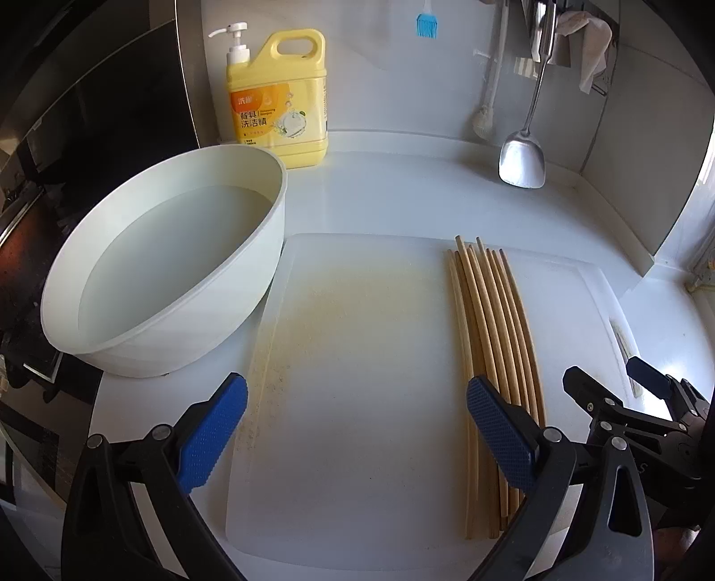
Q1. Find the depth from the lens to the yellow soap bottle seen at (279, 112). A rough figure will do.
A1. 30 cm

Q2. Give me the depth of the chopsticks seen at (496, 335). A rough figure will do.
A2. 19 cm

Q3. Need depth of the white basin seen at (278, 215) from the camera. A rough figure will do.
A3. 19 cm

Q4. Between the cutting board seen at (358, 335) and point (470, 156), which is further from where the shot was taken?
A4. point (470, 156)

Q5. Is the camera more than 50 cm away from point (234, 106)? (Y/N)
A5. N

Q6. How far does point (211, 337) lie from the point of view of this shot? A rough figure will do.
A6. 17 cm

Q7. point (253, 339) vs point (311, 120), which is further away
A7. point (311, 120)

